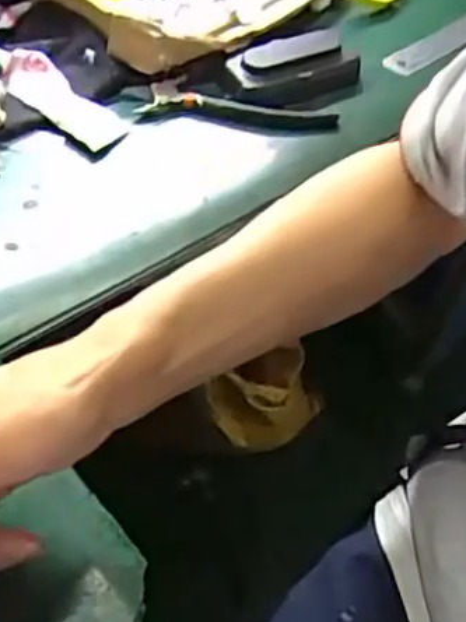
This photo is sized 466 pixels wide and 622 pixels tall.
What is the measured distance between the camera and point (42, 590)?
1.154ft

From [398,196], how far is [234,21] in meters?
0.250

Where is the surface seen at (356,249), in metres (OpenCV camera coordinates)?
(0.064, -0.032, 0.410)

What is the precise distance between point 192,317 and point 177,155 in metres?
0.213

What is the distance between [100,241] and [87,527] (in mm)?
181

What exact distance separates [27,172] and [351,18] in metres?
0.308

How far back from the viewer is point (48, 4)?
57.4 centimetres

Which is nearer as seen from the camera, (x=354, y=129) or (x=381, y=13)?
(x=354, y=129)

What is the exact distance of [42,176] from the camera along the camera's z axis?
501mm

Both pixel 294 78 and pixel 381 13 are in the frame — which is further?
pixel 381 13

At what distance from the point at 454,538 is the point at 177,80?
1.176 ft

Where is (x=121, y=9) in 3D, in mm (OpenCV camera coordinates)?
(-83, -224, 583)

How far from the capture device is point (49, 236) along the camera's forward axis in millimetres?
476

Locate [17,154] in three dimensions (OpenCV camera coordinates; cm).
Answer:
(-14.0, -10.2, 51.0)

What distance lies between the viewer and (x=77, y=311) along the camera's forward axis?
17.58 inches

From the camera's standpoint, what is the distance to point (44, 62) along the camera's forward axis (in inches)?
21.42

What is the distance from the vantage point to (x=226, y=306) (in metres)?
0.364

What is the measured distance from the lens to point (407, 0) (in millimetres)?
665

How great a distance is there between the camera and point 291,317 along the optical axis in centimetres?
40.4

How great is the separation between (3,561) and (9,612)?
1.37 inches
